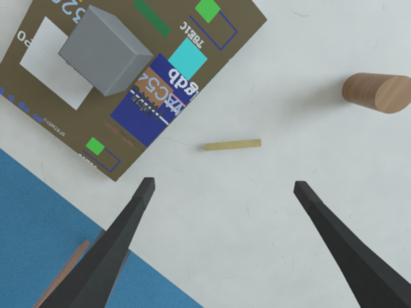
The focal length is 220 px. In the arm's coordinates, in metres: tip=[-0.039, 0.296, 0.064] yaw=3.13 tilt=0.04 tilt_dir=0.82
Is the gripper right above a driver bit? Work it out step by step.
Driver bit: pixel (233, 145)
Spot straight below the gripper: (222, 149)
Error right in the picture ≈ 0.010 m
Error up in the picture ≈ 0.006 m
Picture right, in the arm's axes = (cos(yaw), sin(yaw)) = (cos(3.13), sin(3.13)) = (-1.000, 0.012)
Picture up, in the arm's axes = (-sin(yaw), cos(yaw)) = (-0.012, -1.000)
Move = error right × picture right + error up × picture up = 0.010 × (-1.000, 0.012) + 0.006 × (-0.012, -1.000) = (-0.010, -0.006) m
Goal = tip + move = (-0.039, 0.296) + (-0.010, -0.006) = (-0.049, 0.290) m
Distance to move = √((-0.010)² + (-0.006)²) = 0.012 m
Lined up (within 0.02 m)? 0.012 < 0.02, so yes
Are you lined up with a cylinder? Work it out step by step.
Cylinder: pixel (378, 91)
Spot straight below the gripper: (222, 149)
Error right in the picture ≈ 0.105 m
Error up in the picture ≈ 0.063 m
Picture right, in the arm's axes = (cos(yaw), sin(yaw)) = (cos(3.13), sin(3.13)) = (-1.000, 0.012)
Picture up, in the arm's axes = (-sin(yaw), cos(yaw)) = (-0.012, -1.000)
Move = error right × picture right + error up × picture up = 0.105 × (-1.000, 0.012) + 0.063 × (-0.012, -1.000) = (-0.106, -0.062) m
Goal = tip + move = (-0.039, 0.296) + (-0.106, -0.062) = (-0.145, 0.234) m
Distance to move = √((-0.106)² + (-0.062)²) = 0.123 m
Lined up (within 0.02 m)? 0.123 ≥ 0.02, so no
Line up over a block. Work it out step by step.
Block: pixel (105, 52)
Spot straight below the gripper: (222, 149)
Error right in the picture ≈ -0.080 m
Error up in the picture ≈ 0.087 m
Picture right, in the arm's axes = (cos(yaw), sin(yaw)) = (cos(3.13), sin(3.13)) = (-1.000, 0.012)
Picture up, in the arm's axes = (-sin(yaw), cos(yaw)) = (-0.012, -1.000)
Move = error right × picture right + error up × picture up = -0.080 × (-1.000, 0.012) + 0.087 × (-0.012, -1.000) = (0.079, -0.088) m
Goal = tip + move = (-0.039, 0.296) + (0.079, -0.088) = (0.040, 0.208) m
Distance to move = √(0.079² + (-0.088)²) = 0.118 m
Lined up to begin with (within 0.02 m)? 0.118 ≥ 0.02, so no
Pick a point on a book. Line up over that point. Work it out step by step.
Book: pixel (153, 95)
Spot straight below the gripper: (222, 149)
Error right in the picture ≈ -0.063 m
Error up in the picture ≈ 0.054 m
Picture right, in the arm's axes = (cos(yaw), sin(yaw)) = (cos(3.13), sin(3.13)) = (-1.000, 0.012)
Picture up, in the arm's axes = (-sin(yaw), cos(yaw)) = (-0.012, -1.000)
Move = error right × picture right + error up × picture up = -0.063 × (-1.000, 0.012) + 0.054 × (-0.012, -1.000) = (0.062, -0.055) m
Goal = tip + move = (-0.039, 0.296) + (0.062, -0.055) = (0.023, 0.241) m
Distance to move = √(0.062² + (-0.055)²) = 0.083 m
Lined up to begin with (within 0.02 m)? 0.083 ≥ 0.02, so no
